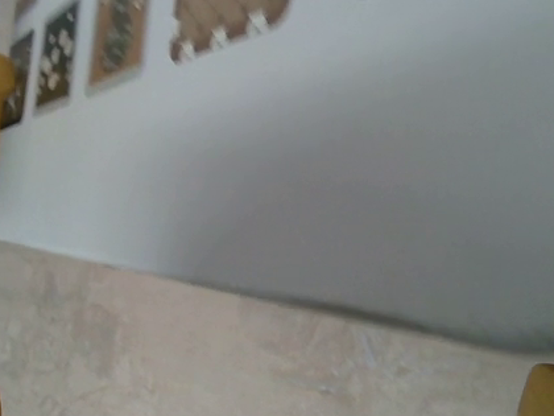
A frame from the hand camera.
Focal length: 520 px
Input: Tell me: the surface at (111, 136) or the surface at (173, 377), which is nearer the camera?
Output: The surface at (111, 136).
Input: Is the surface at (16, 73) less than 90 millimetres out from the lens? (yes/no)
Output: No.
Input: What's the z-distance of the surface at (66, 288) from the camera? Roughly is fine.
Output: 362 millimetres.
Input: How much farther from the viewer is the surface at (48, 299) than the surface at (396, 184)? Roughly is fine.
Output: 320 millimetres.
Input: how about the surface at (278, 322), is it farther than 500 millimetres from the camera
(yes/no)
Output: No.
Input: Based on this photo, what's the distance between the surface at (278, 322) and the surface at (48, 299)? Roughly is fine.
Output: 256 millimetres.
